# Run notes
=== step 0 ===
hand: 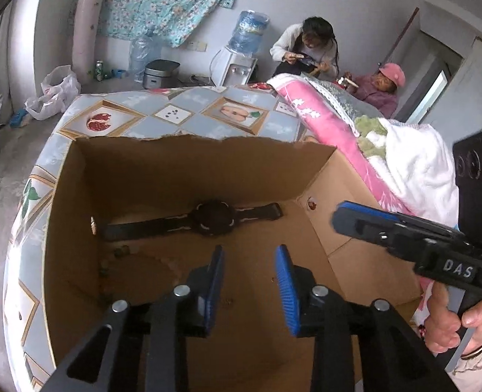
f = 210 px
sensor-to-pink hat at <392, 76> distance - 97.6 cm
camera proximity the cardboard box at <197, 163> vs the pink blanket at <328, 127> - the cardboard box
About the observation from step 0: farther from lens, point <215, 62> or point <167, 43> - point <215, 62>
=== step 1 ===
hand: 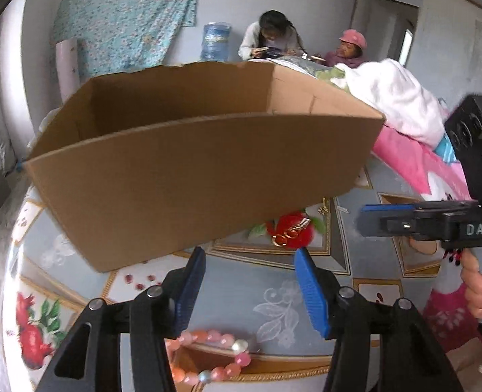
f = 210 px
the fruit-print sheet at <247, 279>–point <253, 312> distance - 2.7 cm
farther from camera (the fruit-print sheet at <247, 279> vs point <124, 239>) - the fruit-print sheet at <247, 279>
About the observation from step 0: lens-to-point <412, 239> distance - 8.3 cm
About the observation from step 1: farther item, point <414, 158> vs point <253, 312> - point <414, 158>
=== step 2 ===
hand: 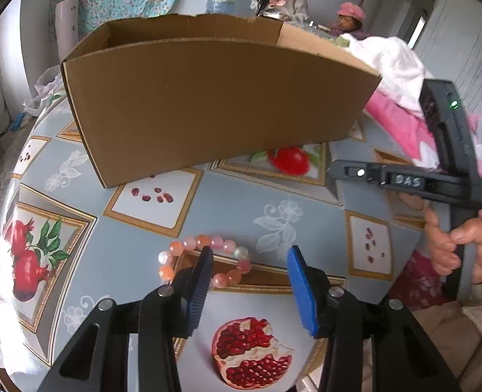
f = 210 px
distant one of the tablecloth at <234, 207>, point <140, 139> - the tablecloth at <234, 207>
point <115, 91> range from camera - 9.2 cm
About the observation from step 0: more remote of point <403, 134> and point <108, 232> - point <403, 134>
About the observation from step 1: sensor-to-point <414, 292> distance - 14.5 cm
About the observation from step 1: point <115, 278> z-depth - 13.6 cm
